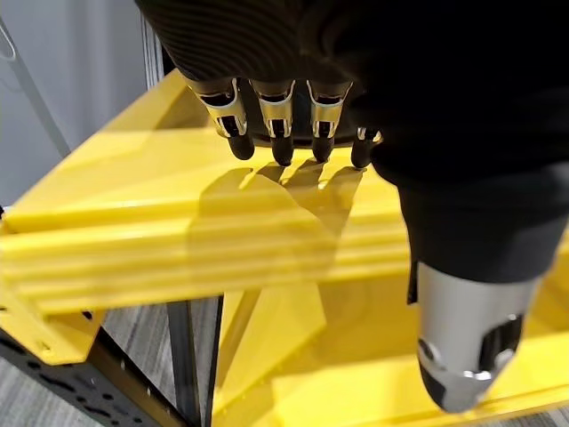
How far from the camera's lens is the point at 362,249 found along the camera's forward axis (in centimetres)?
14.4

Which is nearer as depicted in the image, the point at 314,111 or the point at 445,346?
the point at 445,346

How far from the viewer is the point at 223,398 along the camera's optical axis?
40.3 centimetres

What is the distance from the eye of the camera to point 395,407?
0.365m

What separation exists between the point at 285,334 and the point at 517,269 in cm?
43.3

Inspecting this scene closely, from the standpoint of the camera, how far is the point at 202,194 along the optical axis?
0.139 m

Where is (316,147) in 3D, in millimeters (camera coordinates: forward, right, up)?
(158, 15, 47)

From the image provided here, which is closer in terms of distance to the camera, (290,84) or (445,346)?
(445,346)

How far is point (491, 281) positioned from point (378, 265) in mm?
95

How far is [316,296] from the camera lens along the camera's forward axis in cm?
49.5

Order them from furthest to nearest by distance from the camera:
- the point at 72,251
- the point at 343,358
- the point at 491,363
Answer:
1. the point at 343,358
2. the point at 72,251
3. the point at 491,363

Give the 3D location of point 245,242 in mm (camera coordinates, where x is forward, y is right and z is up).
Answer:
(133, -21, -6)

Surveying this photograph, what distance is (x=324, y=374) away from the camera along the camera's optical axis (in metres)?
0.403

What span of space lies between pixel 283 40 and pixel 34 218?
0.447ft

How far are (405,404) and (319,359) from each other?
0.124m

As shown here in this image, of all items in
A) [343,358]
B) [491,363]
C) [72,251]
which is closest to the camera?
[491,363]

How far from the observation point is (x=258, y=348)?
44.4 cm

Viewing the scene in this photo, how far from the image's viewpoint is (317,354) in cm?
42.3

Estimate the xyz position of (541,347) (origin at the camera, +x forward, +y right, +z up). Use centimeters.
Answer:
(41.2, 37.5, -17.5)

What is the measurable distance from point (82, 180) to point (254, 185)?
95 mm

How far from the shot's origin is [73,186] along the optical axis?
14.7cm

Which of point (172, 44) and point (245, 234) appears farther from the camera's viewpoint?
point (245, 234)

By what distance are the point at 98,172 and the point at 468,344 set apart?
18.7 centimetres
